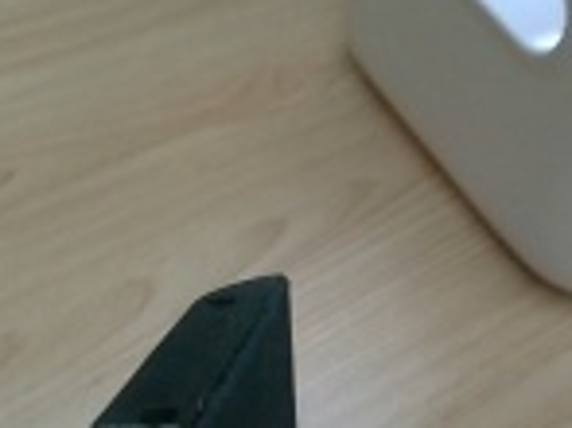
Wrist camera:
**Question:** how far away is the spot at (527, 278) from the camera in this shot
[centimetres]
**Answer:** The depth is 28.6 cm.

**Question:** Along the viewing direction, how far away is the spot at (356, 99)? [centimetres]
**Answer:** It's about 33.7 cm away.

**Question:** Give the depth of the spot at (538, 161) relative to the camera. [centimetres]
**Answer:** Roughly 24.2 cm.

**Question:** Find how much deeper the spot at (371, 9) is than the spot at (562, 422) in this image. [centimetres]
**Answer:** I'd say 5.2 cm.

**Question:** Find the distance between the spot at (507, 40) and the camera. [centimetres]
**Answer:** About 23.4 cm.

**Question:** How far does the camera sit from the spot at (480, 352)? [centimetres]
**Answer:** Depth: 26.8 cm.

**Question:** I'm wondering how far the spot at (356, 99) is from the spot at (562, 422). [centimetres]
**Answer:** They're about 15.0 cm apart.

